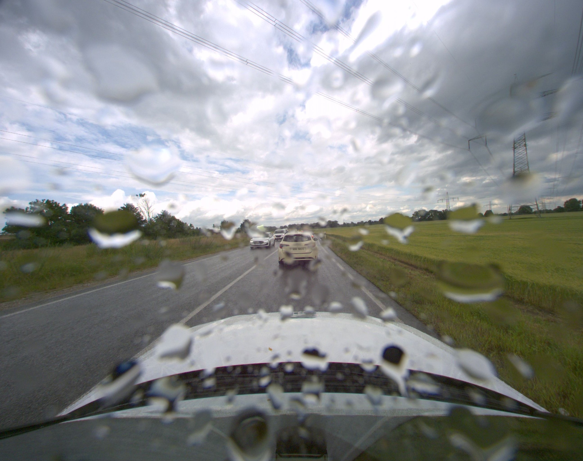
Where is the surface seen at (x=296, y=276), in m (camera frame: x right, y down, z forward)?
(0.03, 1.86, 8.75)

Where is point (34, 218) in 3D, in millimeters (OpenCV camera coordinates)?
(-58954, -2318, 49234)

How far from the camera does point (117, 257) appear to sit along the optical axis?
46.9 ft

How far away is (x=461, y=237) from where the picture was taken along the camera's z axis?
979 inches

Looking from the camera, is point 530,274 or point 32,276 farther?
point 32,276

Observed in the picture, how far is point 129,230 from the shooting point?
70479 mm

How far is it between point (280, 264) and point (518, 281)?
7.71 m

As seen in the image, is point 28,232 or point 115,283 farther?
point 28,232

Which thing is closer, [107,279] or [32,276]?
[107,279]

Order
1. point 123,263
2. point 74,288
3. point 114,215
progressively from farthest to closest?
point 114,215
point 123,263
point 74,288

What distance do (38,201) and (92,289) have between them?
74.6 metres

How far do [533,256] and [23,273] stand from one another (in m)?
22.2

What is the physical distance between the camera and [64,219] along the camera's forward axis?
52827mm

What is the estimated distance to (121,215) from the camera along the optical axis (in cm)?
7527

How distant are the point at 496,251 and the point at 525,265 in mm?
4401

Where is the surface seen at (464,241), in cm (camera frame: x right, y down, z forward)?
(1545, 110, 2000)

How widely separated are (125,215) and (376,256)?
87820 millimetres

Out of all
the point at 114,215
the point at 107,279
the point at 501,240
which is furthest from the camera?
the point at 114,215

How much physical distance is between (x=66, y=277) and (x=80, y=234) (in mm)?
59428

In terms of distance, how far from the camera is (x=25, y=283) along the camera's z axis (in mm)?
7890

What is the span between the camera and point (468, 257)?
433 inches

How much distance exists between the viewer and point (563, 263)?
870cm

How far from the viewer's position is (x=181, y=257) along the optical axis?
14.8 m
